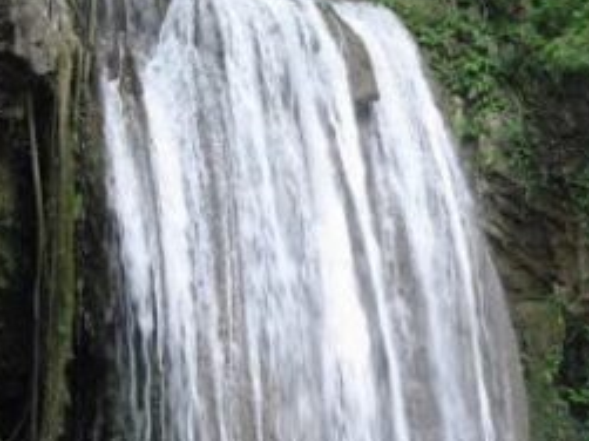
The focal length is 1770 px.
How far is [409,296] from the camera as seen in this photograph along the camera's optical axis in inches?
611

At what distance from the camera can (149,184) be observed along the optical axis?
14.4 meters

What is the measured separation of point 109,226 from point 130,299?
630 millimetres

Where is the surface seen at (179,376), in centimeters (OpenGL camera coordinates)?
(-87, -119, -1361)

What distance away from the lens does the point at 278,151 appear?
1525 cm

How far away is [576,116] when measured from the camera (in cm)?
1851

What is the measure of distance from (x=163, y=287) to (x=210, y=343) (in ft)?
1.86

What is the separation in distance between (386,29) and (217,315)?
14.5 feet

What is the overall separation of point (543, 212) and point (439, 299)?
8.27 feet

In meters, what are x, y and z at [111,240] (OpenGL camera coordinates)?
(-1.42, -0.16, -14.02)

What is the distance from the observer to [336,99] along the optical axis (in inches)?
631

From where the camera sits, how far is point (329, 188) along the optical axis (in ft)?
50.5

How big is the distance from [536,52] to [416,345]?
4346 mm

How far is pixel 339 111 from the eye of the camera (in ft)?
52.4

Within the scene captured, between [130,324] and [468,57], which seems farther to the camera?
[468,57]

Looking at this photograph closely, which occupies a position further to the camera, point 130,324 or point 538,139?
point 538,139

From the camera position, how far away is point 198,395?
536 inches

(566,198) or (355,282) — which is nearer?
(355,282)

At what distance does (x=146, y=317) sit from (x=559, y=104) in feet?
21.0

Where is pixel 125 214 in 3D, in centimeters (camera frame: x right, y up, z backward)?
(-132, 4, -1417)

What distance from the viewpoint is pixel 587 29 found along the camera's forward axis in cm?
1776
